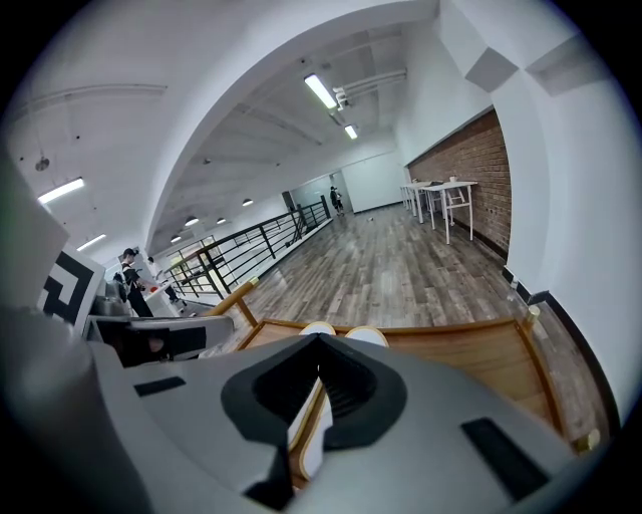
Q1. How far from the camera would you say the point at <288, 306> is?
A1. 1.7 m

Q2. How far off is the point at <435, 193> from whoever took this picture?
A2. 2.6 m

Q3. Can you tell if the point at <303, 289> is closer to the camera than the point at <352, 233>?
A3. Yes

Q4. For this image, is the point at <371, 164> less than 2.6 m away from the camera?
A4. No

